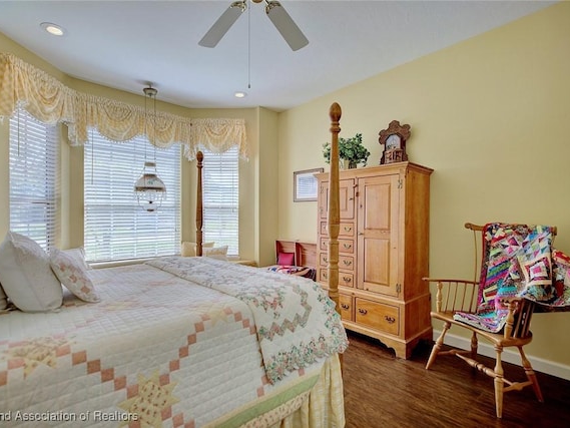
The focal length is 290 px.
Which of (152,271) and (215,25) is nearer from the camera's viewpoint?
(215,25)

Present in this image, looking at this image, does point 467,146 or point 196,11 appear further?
point 467,146

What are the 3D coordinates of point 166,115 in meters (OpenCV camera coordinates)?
(-1.63, -1.35, 3.99)

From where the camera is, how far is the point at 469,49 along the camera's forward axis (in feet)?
8.84

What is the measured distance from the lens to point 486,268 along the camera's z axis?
93.9 inches

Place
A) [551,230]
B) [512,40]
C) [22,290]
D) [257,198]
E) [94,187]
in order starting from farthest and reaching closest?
[257,198], [94,187], [512,40], [551,230], [22,290]

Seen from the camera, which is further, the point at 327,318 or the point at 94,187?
the point at 94,187

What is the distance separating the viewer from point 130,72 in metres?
3.19

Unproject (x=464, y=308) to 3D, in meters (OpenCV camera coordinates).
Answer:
(1.64, 0.86, 2.75)

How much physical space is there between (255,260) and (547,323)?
3.17 m

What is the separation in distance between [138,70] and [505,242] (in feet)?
12.5

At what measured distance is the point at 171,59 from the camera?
115 inches

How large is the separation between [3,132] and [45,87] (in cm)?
66

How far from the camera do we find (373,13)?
2293 millimetres

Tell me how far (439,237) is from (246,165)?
2705 mm

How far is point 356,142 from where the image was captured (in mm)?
3173

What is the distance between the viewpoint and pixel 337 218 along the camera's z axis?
1.80 metres

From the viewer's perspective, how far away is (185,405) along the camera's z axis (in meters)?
1.13

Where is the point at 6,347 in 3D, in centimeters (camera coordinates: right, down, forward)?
(-91, 43, 93)

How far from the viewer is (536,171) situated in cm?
238

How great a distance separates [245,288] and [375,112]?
265 centimetres

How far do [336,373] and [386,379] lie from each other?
815 millimetres

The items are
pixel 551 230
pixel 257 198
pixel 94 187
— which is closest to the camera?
pixel 551 230
